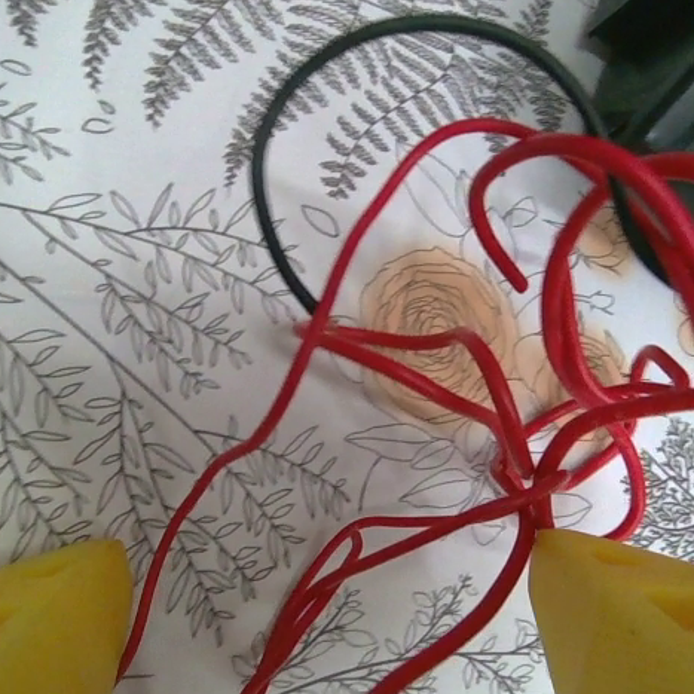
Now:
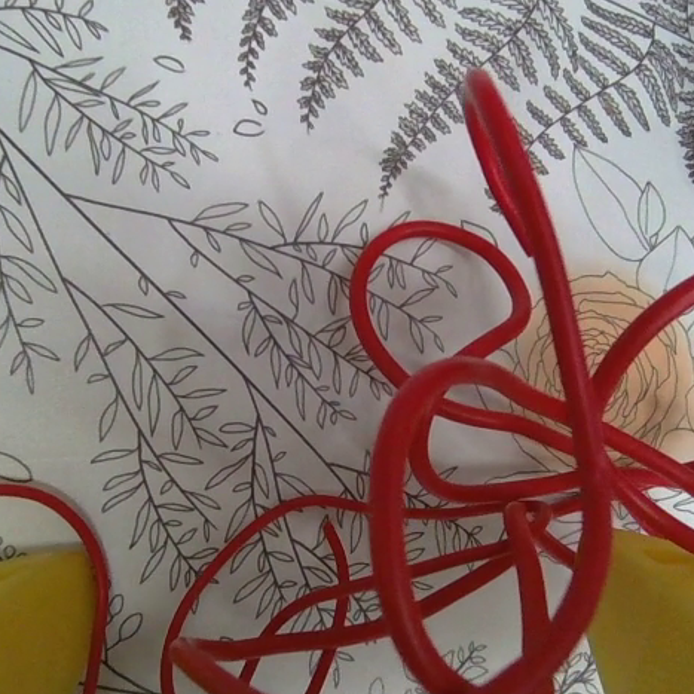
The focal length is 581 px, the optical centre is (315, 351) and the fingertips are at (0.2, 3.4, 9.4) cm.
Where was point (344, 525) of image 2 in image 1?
[216, 487]
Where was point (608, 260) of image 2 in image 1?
[435, 237]
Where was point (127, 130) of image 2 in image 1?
out of view
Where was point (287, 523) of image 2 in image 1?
[159, 491]
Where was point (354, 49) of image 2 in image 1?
[193, 57]
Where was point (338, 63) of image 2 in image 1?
[178, 69]
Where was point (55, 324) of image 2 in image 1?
out of view
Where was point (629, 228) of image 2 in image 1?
[450, 209]
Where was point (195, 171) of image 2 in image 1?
[46, 165]
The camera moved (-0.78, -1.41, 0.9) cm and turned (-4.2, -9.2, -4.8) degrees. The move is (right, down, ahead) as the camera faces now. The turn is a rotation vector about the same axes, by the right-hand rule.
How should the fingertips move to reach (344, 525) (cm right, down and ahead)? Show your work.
In image 1: (216, 487)
Lens distortion: small
Without the rotation = (216, 487) rotated by (4.2, 9.2, 4.8) degrees = (302, 436)
Parallax in y = 436 - 525 = -89 px
Pixels from centre = 436 - 351 = 85 px
Depth = (focal length · move down - pixels from centre · move ahead) / parallax = (581 · (-1.41) - 85 · 0.9) / (-89) = (-819.21 - 76.5) / (-89) = -895.71 / (-89) = 10.1 cm
Right of the camera = (x - centre x) · depth / focal length = (344 - 315) · 10.1 / 581 = 0.5 cm
Down from the camera = (y - centre y) · depth / focal length = (525 - 351) · 10.1 / 581 = 3.0 cm
From the fingertips = (right, down, depth) - fingertips = (0.5, 3.0, 10.1) - (0.2, 3.4, 9.4) = (0.3, -0.4, 0.7) cm
Between the fingers? maybe
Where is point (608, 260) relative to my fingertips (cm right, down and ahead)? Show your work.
In image 1: (435, 237)
Lens distortion: small
Without the rotation = (435, 237) rotated by (4.2, 9.2, 4.8) degrees = (551, 200)
Parallax in y = 200 - 260 = -60 px
Pixels from centre = 200 - 351 = -151 px
Depth = (focal length · move down - pixels from centre · move ahead) / parallax = (581 · (-1.41) - (-151) · 0.9) / (-60) = (-819.21 - (-135.9)) / (-60) = -683.31 / (-60) = 11.4 cm
Right of the camera = (x - centre x) · depth / focal length = (608 - 315) · 11.4 / 581 = 5.7 cm
Down from the camera = (y - centre y) · depth / focal length = (260 - 351) · 11.4 / 581 = -1.8 cm
From the fingertips = (right, down, depth) - fingertips = (5.7, -1.8, 11.4) - (0.2, 3.4, 9.4) = (5.5, -5.2, 2.0) cm
Between the fingers? no
